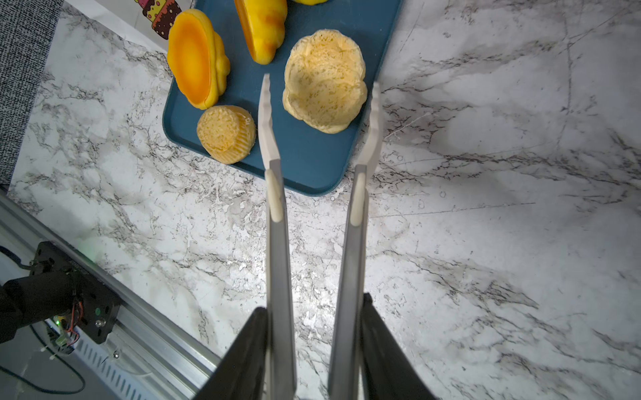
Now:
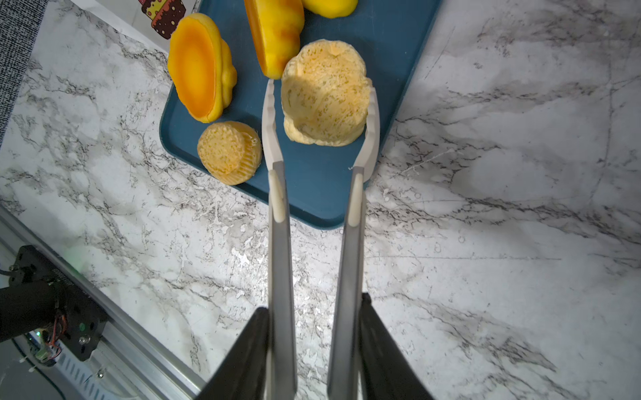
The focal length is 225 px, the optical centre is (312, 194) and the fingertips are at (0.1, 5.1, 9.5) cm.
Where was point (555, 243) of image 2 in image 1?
[528, 188]
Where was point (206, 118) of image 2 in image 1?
[204, 104]
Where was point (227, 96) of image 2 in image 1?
[221, 82]
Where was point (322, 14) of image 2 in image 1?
[303, 2]
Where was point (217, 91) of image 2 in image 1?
[212, 77]
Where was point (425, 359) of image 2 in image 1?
[416, 310]
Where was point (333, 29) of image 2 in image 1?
[315, 15]
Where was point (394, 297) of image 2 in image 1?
[384, 254]
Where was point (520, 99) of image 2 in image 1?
[487, 61]
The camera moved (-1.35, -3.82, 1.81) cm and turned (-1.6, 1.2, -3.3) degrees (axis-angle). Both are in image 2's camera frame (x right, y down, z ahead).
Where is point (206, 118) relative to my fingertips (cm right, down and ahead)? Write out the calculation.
In image 1: (204, 104)
Lens distortion: small, but non-square pixels can throw off triangulation
Depth by eye ~ 24.6 cm
Right of the camera ~ -11.5 cm
Down from the camera ~ -7.8 cm
Offset = (right, down, depth) - fingertips = (-11.5, -7.8, 24.6) - (0.1, 5.1, 9.5) = (-11.6, -12.9, 15.1) cm
Between the fingers? no
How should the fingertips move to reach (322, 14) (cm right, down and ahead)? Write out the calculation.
In image 1: (303, 2)
Lens distortion: small, but non-square pixels can throw off triangulation
Depth by eye ~ 22.8 cm
Right of the camera ~ 1.1 cm
Down from the camera ~ -17.1 cm
Offset = (right, down, depth) - fingertips = (1.1, -17.1, 22.8) - (0.1, 5.1, 9.5) = (1.0, -22.2, 13.3) cm
Between the fingers? no
